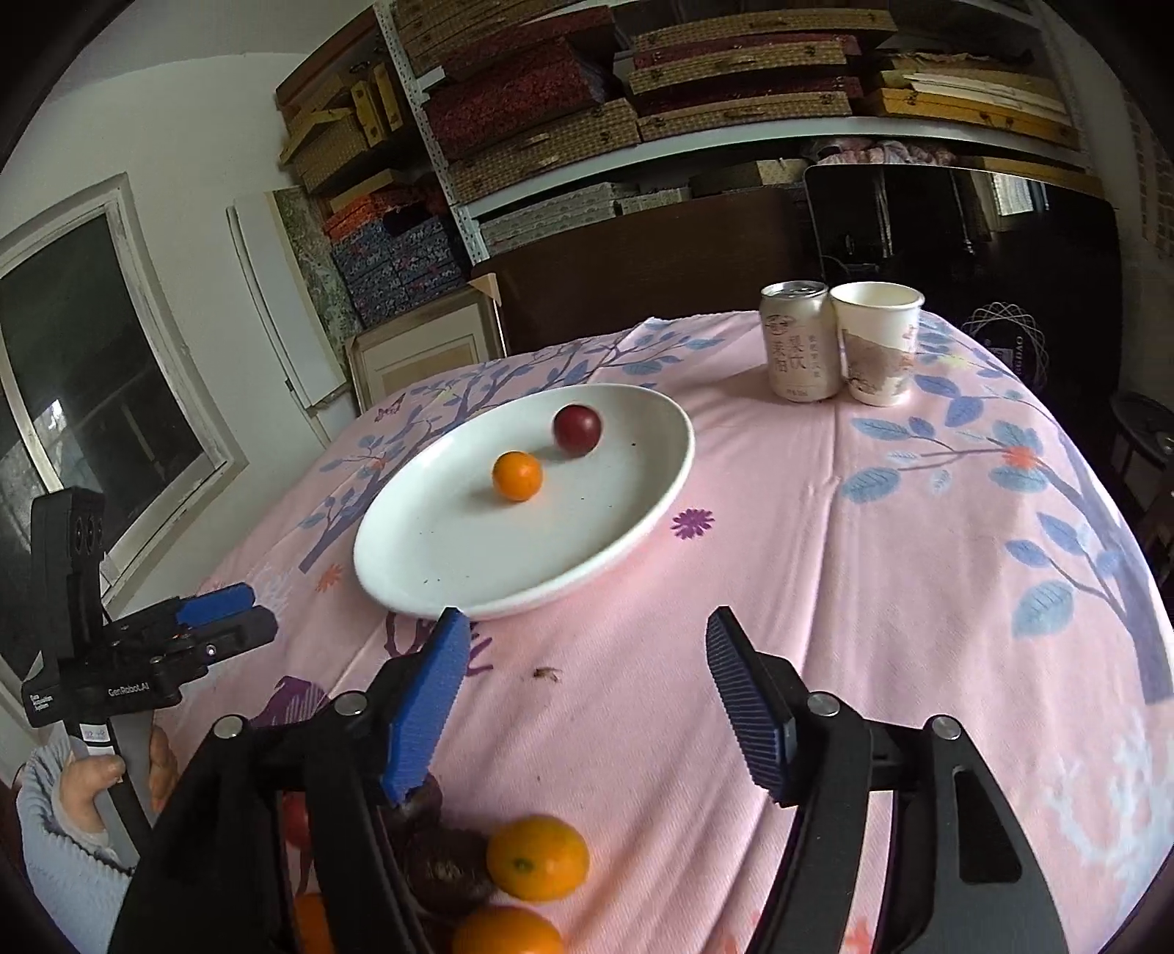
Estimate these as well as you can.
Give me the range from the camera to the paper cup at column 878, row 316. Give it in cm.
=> Close to 24 cm.
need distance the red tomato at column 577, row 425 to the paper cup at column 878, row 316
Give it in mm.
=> Just about 240 mm.
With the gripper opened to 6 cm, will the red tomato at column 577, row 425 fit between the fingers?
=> Yes.
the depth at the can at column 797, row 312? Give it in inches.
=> It's 11 in away.
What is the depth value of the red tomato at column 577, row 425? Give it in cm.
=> 34 cm, roughly.
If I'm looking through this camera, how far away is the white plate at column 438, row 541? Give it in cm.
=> Looks like 33 cm.
